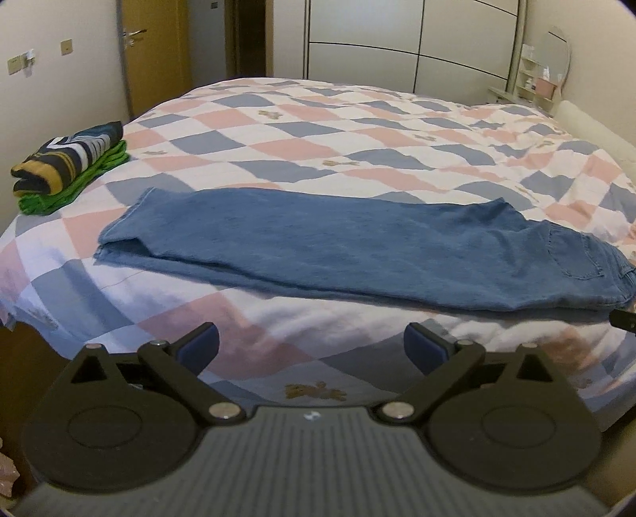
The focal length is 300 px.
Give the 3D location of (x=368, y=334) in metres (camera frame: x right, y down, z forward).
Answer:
(0.060, 0.087, 0.309)

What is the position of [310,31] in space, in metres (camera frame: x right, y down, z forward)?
(-0.022, -1.749, 1.795)

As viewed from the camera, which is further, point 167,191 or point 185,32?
point 185,32

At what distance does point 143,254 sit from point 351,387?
0.33 metres

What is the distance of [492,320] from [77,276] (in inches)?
22.71

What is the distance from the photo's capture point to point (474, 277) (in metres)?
0.35

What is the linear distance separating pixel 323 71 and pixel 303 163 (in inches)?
75.88

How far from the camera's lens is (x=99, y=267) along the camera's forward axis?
0.34m

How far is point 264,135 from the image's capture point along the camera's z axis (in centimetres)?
72.0

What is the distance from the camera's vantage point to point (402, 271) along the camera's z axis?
35.1cm

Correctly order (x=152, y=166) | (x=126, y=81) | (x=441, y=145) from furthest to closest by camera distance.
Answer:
(x=126, y=81)
(x=441, y=145)
(x=152, y=166)

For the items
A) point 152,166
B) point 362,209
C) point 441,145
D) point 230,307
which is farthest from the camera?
point 441,145

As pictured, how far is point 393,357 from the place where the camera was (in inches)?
12.45

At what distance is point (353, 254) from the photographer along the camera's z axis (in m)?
0.37

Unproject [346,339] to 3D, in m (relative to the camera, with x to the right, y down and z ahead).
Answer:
(0.036, 0.093, 0.313)

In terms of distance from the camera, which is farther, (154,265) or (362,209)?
(362,209)

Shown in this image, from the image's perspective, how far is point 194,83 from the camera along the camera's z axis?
7.118ft

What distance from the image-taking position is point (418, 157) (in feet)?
2.19

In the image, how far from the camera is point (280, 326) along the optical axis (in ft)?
1.04

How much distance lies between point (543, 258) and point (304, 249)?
0.39 meters

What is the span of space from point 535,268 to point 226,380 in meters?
0.48

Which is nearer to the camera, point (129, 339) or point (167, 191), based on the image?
point (129, 339)

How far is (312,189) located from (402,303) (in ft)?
0.88
